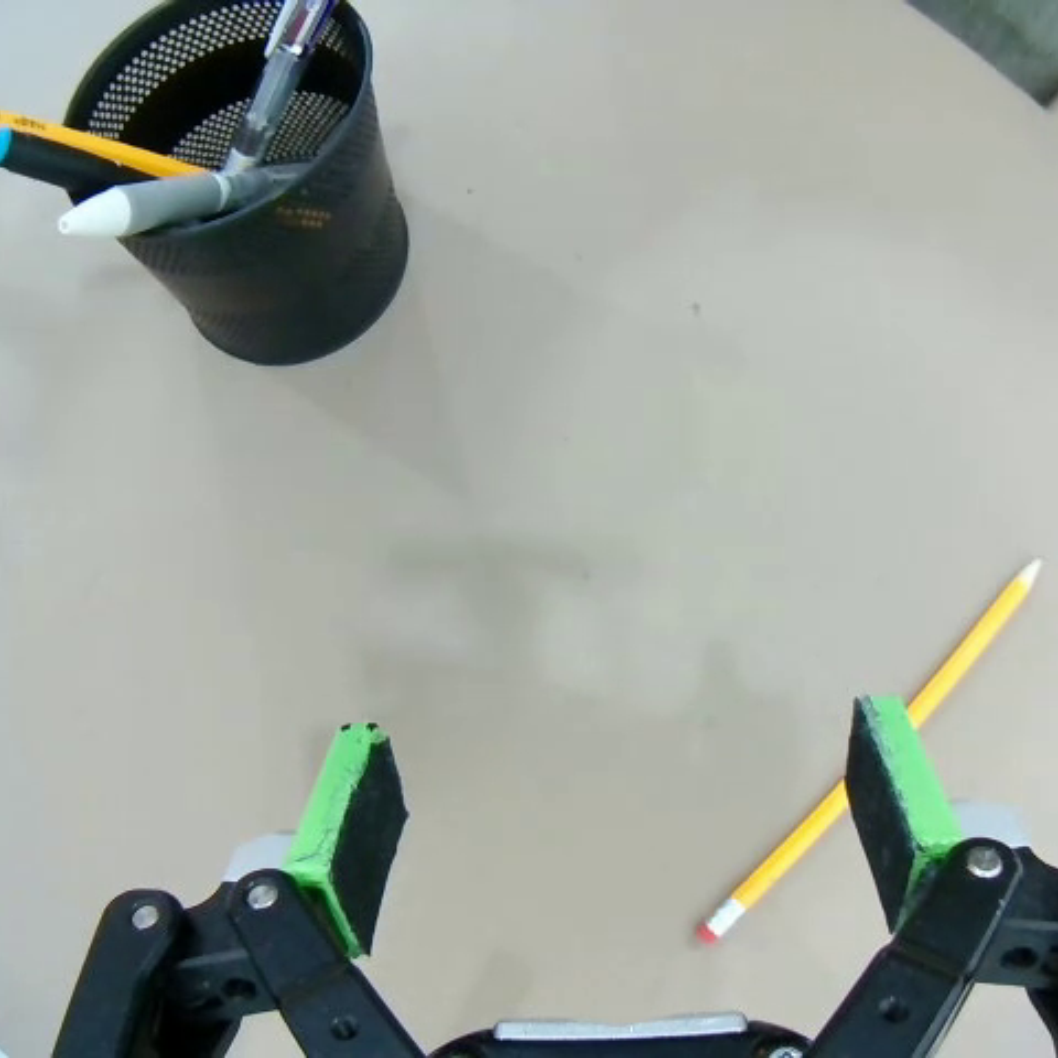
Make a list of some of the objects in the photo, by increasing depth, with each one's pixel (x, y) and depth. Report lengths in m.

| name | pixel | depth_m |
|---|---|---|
| gray marker | [122, 210] | 0.130 |
| black mesh pen holder | [298, 274] | 0.189 |

